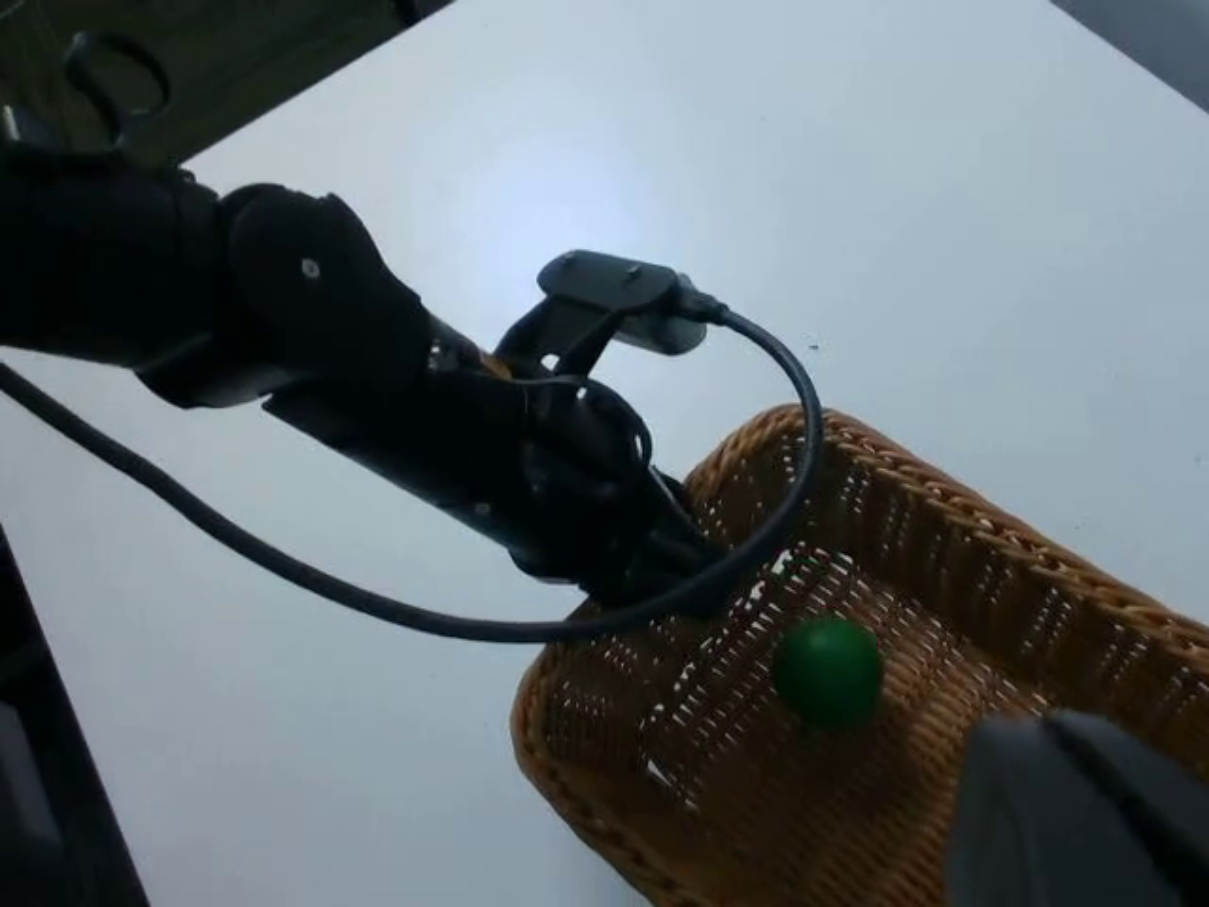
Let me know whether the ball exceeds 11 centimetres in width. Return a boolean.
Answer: false
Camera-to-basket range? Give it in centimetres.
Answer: around 47 centimetres
